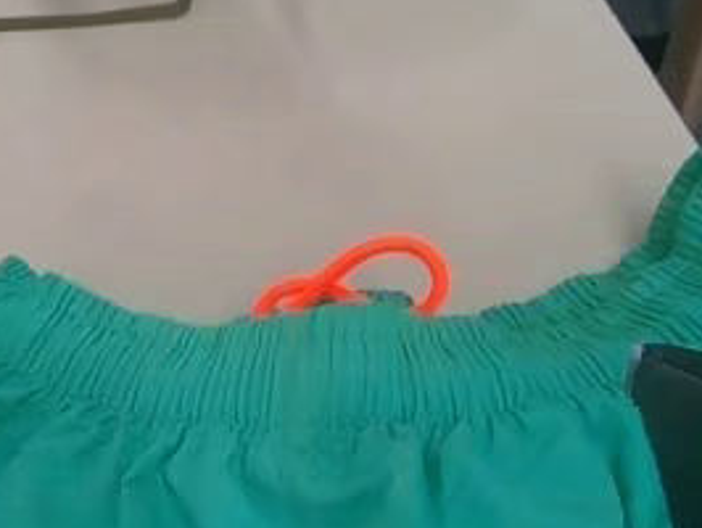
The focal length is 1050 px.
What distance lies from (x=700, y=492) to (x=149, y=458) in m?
0.137

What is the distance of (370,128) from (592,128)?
62mm

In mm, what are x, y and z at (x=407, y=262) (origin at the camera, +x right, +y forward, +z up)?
(14, 272, 0)

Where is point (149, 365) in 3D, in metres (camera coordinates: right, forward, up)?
(-0.044, 0.225, -0.022)

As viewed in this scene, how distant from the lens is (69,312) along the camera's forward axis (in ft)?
0.756

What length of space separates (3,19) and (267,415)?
0.681ft

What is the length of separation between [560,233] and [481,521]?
10.1 centimetres

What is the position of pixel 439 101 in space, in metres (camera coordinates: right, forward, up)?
(0.025, 0.317, 0.048)

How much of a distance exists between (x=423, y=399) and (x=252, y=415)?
3.5 cm

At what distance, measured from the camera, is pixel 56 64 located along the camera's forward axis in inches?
13.21

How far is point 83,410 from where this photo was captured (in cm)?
22.2

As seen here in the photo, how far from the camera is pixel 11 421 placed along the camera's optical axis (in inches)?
8.63

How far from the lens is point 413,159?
0.300 metres

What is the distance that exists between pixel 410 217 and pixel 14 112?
0.432 ft

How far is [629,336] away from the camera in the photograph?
0.231m

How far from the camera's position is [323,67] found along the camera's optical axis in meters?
0.329

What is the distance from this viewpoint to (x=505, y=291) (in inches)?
10.45

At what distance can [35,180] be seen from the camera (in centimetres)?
29.9

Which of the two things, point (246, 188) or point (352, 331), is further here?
point (246, 188)

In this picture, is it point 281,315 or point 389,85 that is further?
point 389,85

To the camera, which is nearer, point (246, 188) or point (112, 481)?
point (112, 481)
